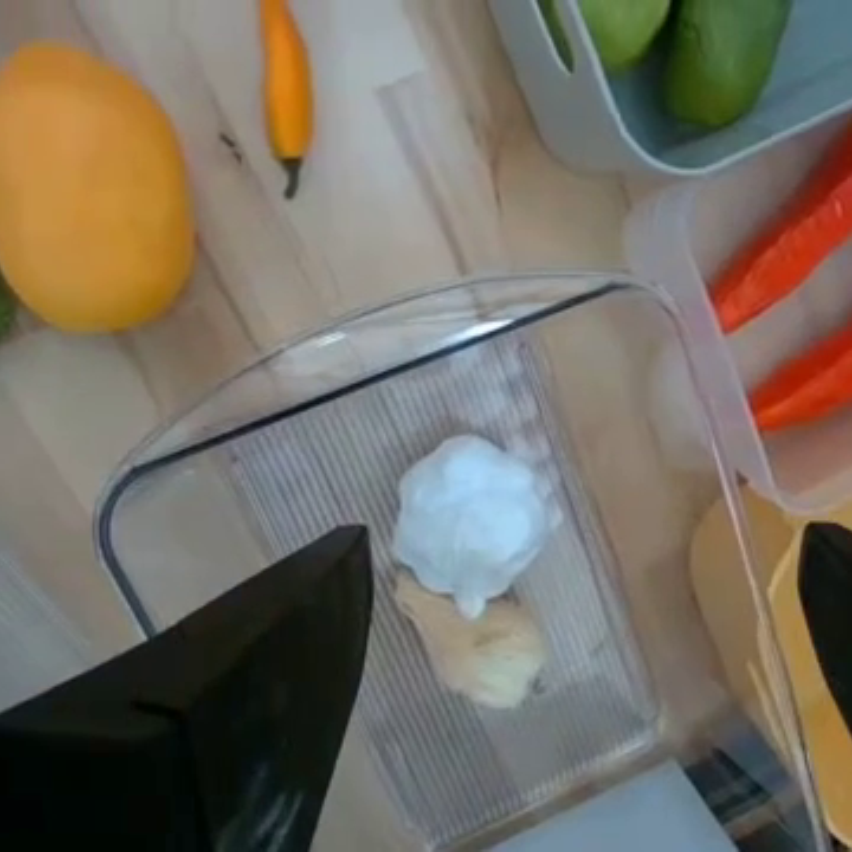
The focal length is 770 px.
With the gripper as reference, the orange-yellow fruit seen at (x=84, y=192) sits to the left.
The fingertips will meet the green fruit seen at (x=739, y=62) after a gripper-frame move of 6.1cm right, 8.0cm up and 18.2cm forward.
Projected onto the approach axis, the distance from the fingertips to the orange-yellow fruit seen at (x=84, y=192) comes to 11.5cm.
